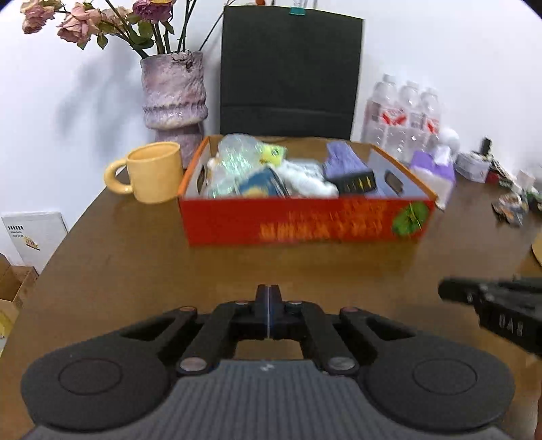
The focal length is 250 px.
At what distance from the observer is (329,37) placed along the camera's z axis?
0.339m

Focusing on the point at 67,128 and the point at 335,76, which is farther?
the point at 67,128

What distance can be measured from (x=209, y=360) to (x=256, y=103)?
0.434 m

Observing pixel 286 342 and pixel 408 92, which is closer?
pixel 286 342

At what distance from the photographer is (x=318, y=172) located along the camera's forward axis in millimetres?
380

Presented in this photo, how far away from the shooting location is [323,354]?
64 millimetres

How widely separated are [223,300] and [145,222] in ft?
0.592

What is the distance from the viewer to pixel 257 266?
0.273 metres

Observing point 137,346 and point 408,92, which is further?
point 408,92

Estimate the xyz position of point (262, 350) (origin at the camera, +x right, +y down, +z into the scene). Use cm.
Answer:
(-0.5, 10.1, 19.2)

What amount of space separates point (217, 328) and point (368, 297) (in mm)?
203

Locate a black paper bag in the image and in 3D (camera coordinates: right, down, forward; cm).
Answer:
[287, 71], at (3.3, -27.2, 37.8)

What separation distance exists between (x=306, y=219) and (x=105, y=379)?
0.253 m

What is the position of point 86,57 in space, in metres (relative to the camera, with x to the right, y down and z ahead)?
(-0.440, -0.414, 0.382)

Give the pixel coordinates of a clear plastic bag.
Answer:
(237,159)

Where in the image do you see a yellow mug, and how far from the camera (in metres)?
(152, 173), 0.344 metres

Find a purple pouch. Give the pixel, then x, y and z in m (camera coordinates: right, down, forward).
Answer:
[341, 159], at (0.111, -0.105, 0.364)

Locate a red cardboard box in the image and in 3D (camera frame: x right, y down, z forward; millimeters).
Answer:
(304, 220), at (40, -9, 280)

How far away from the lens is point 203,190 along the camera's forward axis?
1.171 feet

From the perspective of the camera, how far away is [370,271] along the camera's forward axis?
0.271 m

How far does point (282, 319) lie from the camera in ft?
0.325

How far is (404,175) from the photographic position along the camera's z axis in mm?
360
